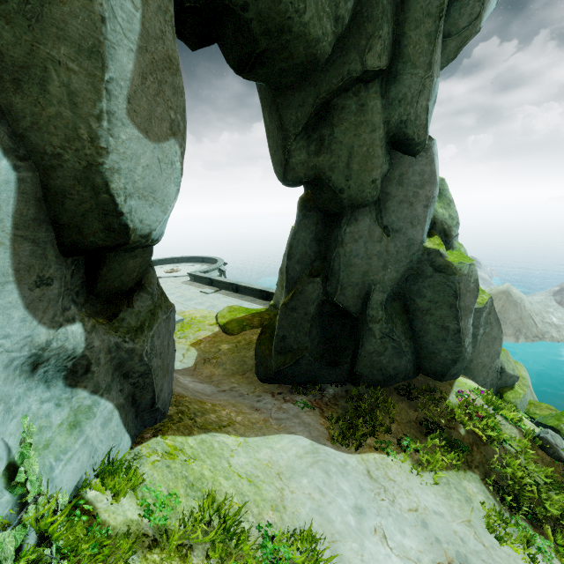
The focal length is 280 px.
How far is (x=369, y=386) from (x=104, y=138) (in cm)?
972

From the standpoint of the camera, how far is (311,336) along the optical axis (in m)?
9.45

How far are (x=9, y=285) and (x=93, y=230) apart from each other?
34.6 inches

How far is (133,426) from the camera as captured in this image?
15.6ft

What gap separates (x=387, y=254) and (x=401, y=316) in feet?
7.44

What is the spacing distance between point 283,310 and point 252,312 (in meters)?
7.74

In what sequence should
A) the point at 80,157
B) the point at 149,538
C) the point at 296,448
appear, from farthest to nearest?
the point at 296,448 > the point at 149,538 > the point at 80,157

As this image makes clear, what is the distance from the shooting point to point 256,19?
4.70 m

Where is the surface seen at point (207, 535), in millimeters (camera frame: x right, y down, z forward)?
(-1035, 3522, 3920)

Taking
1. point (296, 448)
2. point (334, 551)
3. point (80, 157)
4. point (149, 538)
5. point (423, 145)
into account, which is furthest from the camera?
point (423, 145)

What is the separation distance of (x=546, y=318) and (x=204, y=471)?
4744cm

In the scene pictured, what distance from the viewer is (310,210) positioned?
914 centimetres

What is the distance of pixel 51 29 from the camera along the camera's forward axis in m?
2.36

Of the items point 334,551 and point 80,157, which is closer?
point 80,157

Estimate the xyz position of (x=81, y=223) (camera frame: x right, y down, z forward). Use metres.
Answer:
(-2.10, -0.61, 2.95)

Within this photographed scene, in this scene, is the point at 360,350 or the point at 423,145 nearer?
the point at 423,145

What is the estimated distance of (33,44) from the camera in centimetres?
235

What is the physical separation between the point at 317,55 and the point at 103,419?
7369 mm

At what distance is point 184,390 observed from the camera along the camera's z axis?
7.64 metres

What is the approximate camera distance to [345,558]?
463cm

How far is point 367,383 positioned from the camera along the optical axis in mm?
9617

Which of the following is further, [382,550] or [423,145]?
[423,145]

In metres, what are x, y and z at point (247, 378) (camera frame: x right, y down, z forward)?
(-1.34, 3.72, 10.86)
